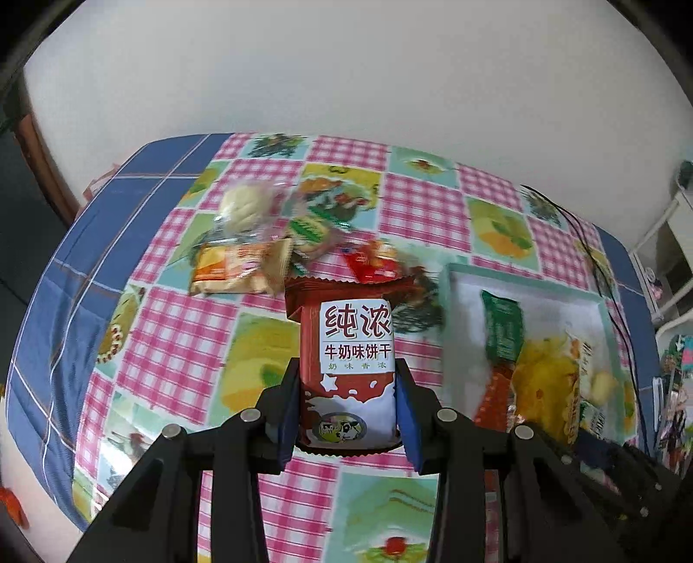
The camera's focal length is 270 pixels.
1. Depth of the spot at 399,204 from the viewer?
(A) 32.9 cm (B) 238.9 cm (C) 63.7 cm (D) 123.3 cm
(A) 32.9 cm
2. From the camera's point of view, is the spot at 207,92 more than 30 cm away?
(A) Yes (B) No
(A) Yes
3. How far away does the spot at 365,233 sit from the point where this was shot?
(A) 61.7 cm (B) 43.3 cm (C) 88.1 cm (D) 30.3 cm
(D) 30.3 cm
4. distance from camera to the spot at 407,170?
(A) 78.7 cm (B) 36.7 cm
(B) 36.7 cm
